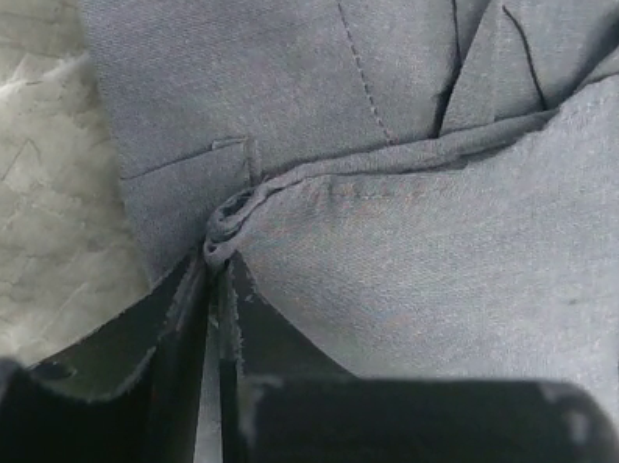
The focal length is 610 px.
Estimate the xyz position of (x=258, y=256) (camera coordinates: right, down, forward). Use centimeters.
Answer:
(-1.3, 0.6, 15.2)

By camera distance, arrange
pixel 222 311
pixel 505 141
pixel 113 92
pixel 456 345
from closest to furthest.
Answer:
pixel 222 311, pixel 113 92, pixel 505 141, pixel 456 345

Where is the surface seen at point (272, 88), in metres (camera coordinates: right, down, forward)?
(-0.009, -0.033, 0.138)

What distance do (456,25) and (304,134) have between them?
0.148 ft

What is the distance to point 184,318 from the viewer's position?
97 millimetres

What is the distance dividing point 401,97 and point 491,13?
29 mm

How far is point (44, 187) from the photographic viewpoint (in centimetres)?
12.8

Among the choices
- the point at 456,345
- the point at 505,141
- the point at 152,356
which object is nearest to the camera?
the point at 152,356

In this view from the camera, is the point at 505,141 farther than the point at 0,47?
Yes

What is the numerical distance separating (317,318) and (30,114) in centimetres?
8.9

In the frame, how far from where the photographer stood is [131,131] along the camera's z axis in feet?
0.427

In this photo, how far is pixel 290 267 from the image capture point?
0.513 ft

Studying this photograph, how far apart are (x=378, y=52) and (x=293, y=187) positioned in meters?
0.037

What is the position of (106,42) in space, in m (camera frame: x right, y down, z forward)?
(-0.042, -0.039, 0.120)

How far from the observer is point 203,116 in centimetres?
13.5

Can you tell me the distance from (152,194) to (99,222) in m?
0.014

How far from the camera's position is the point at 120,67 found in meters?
0.123

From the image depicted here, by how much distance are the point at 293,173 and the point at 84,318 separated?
0.204 feet

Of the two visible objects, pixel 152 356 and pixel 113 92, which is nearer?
pixel 152 356

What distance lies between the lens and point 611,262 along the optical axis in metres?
0.196

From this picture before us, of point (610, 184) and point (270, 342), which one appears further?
point (610, 184)

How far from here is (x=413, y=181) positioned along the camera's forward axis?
15.7cm

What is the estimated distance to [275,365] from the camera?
3.18 inches
